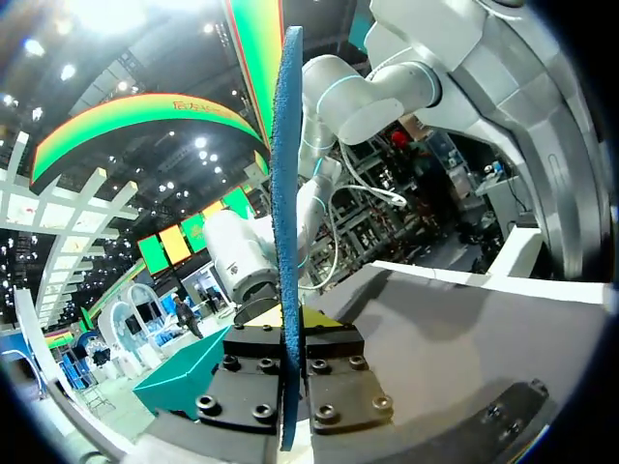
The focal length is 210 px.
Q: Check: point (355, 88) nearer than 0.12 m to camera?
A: Nope.
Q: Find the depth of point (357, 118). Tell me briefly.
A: Maybe 0.31 m.
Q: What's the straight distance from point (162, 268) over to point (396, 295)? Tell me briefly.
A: The distance is about 6.88 m.
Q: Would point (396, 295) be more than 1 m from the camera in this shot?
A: Nope.
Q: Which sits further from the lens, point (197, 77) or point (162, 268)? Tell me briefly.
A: Point (162, 268) lies farther out.
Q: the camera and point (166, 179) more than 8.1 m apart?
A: Nope.
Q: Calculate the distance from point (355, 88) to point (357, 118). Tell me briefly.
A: Approximately 0.06 m.
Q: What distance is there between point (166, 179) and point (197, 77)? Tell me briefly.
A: Somewhere around 3.13 m.
